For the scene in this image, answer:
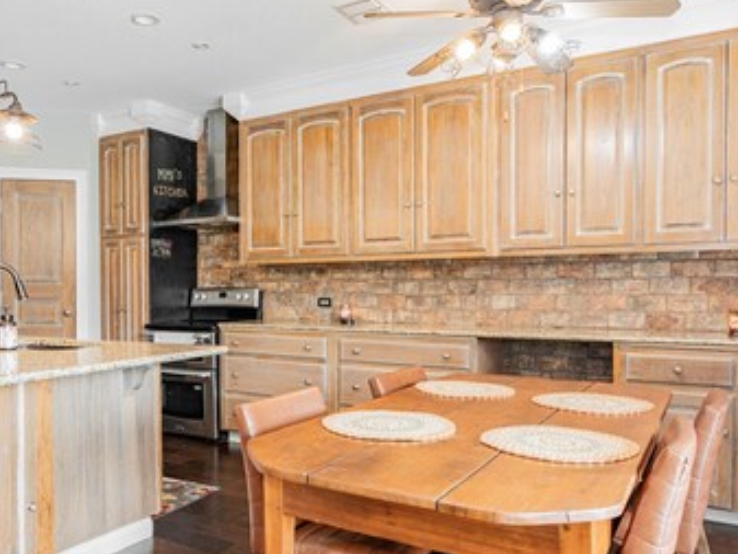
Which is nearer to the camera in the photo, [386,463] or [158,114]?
[386,463]

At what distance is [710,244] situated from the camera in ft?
11.8

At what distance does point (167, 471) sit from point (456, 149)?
8.68 feet

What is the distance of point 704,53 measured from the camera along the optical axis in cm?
362

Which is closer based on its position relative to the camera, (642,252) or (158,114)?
(642,252)

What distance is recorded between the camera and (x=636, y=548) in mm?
1428

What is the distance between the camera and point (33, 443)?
237cm

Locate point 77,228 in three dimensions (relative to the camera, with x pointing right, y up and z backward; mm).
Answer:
(-2436, 399, -5361)

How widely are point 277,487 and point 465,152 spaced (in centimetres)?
295

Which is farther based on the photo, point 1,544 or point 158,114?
point 158,114

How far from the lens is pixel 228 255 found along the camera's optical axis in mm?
5432

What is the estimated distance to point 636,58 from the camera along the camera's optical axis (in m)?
3.77

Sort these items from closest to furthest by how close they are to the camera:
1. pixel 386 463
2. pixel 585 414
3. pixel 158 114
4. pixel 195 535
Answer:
pixel 386 463 < pixel 585 414 < pixel 195 535 < pixel 158 114

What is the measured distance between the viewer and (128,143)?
5227 millimetres

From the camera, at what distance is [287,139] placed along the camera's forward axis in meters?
4.71

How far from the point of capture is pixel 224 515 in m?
3.24

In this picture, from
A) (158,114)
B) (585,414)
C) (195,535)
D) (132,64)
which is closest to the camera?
(585,414)

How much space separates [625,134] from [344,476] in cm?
298

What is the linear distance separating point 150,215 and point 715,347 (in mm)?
3857

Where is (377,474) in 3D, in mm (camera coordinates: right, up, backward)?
(13, -432, -1465)

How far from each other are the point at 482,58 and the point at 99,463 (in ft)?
10.1

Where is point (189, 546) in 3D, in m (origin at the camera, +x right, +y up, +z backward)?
(-0.80, -1.19, -2.84)

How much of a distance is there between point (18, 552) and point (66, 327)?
3336 mm
